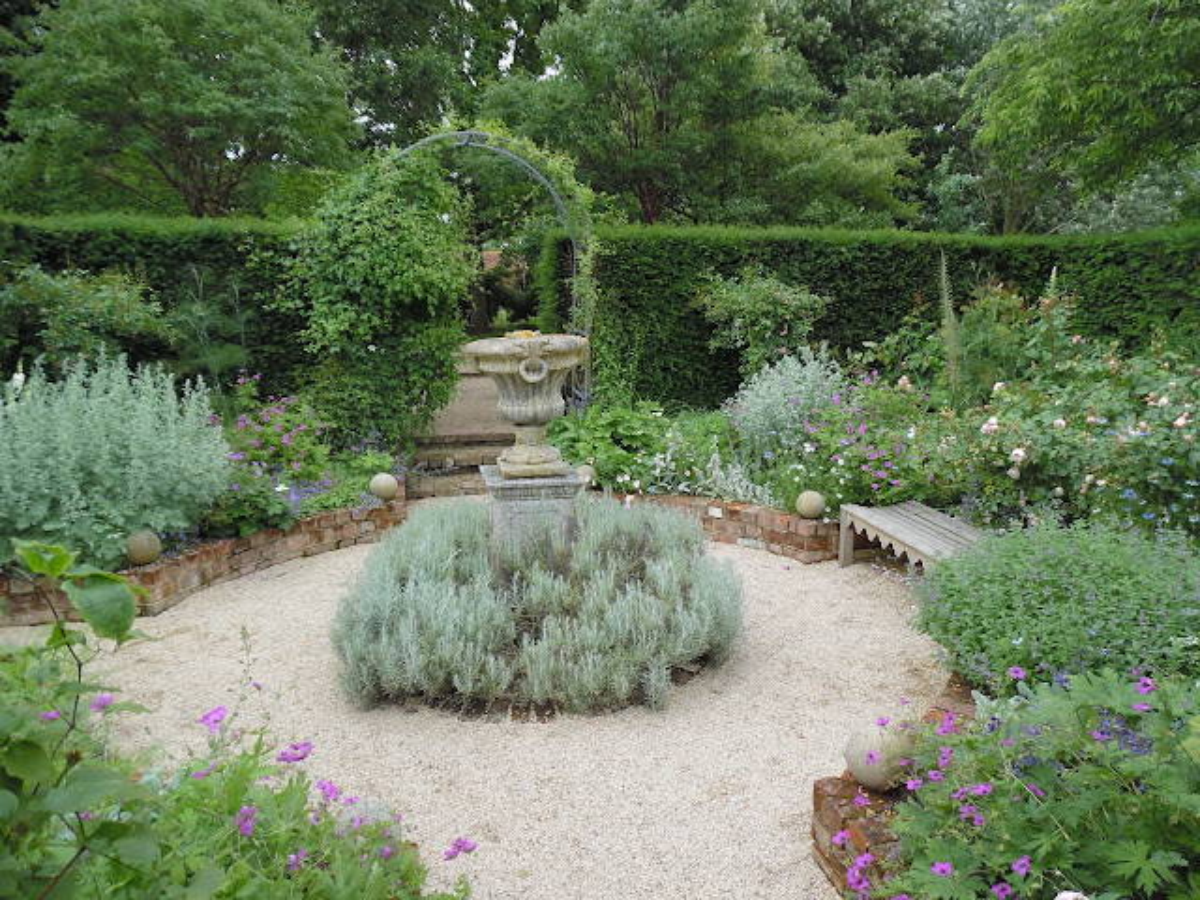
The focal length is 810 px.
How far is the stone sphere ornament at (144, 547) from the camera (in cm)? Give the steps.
Edges: (144, 529), (144, 565)
Physical size: about 20.0 cm
Size in the image = 565 - 529 = 36 px
Depth = focal length * physical size / size in the image = 810 * 20.0 / 36 = 450.0 cm
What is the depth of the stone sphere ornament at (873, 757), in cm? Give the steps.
Edges: (878, 723), (878, 792)
Physical size: about 20.5 cm
Size in the image = 792 - 723 = 69 px
Depth = focal length * physical size / size in the image = 810 * 20.5 / 69 = 240.7 cm
